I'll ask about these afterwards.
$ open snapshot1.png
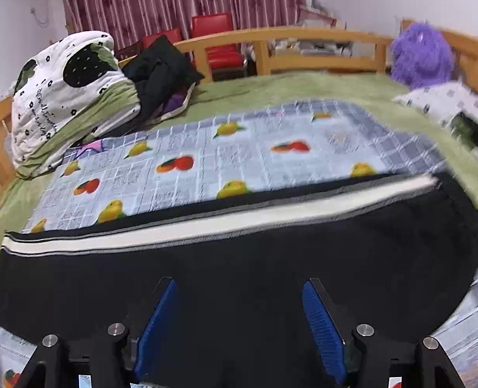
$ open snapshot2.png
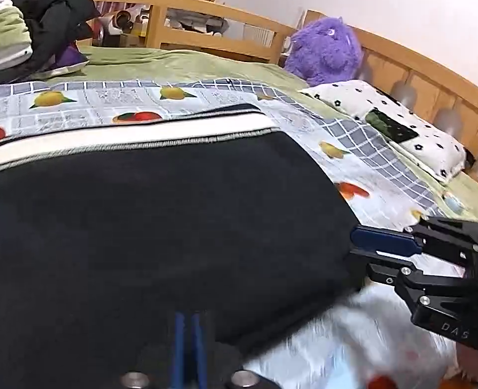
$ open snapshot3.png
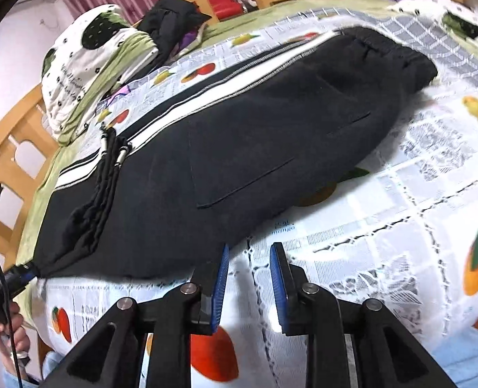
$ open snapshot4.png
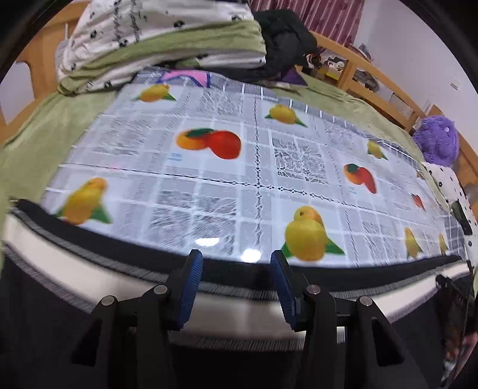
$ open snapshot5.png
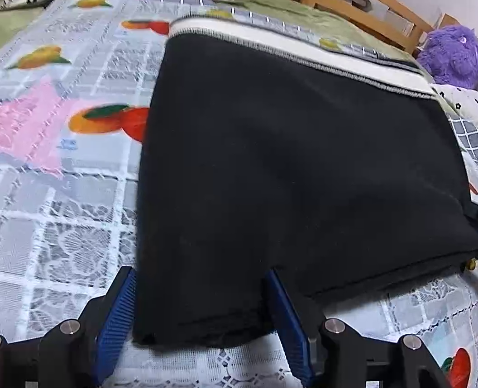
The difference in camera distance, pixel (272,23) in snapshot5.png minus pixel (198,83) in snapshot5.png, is 33.4 cm.
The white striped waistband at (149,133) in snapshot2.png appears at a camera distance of 31.0 cm.
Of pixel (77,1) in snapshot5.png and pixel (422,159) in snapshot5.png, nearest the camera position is pixel (422,159) in snapshot5.png.
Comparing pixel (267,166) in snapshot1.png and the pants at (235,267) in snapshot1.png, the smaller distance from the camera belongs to the pants at (235,267) in snapshot1.png.
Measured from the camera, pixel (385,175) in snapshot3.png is 13.3 cm away.
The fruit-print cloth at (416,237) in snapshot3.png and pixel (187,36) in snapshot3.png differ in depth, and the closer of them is the fruit-print cloth at (416,237) in snapshot3.png.
